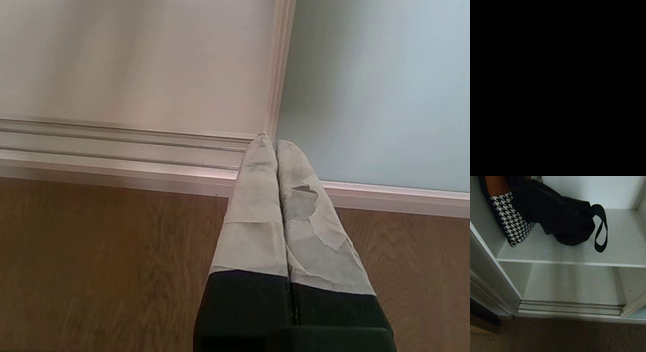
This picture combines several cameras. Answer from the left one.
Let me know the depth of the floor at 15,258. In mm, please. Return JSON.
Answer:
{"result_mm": 687}
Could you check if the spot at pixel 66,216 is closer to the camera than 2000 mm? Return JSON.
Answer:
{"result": true}
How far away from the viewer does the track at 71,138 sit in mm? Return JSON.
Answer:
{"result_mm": 718}
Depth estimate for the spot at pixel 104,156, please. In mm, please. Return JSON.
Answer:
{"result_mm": 703}
